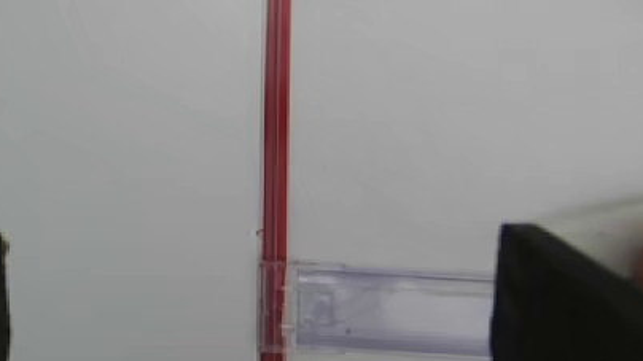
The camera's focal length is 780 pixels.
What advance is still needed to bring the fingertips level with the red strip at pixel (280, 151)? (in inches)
7.9 inches
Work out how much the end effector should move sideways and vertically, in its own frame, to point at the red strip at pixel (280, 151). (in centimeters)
Right by 1.6 centimeters, down by 7.2 centimeters
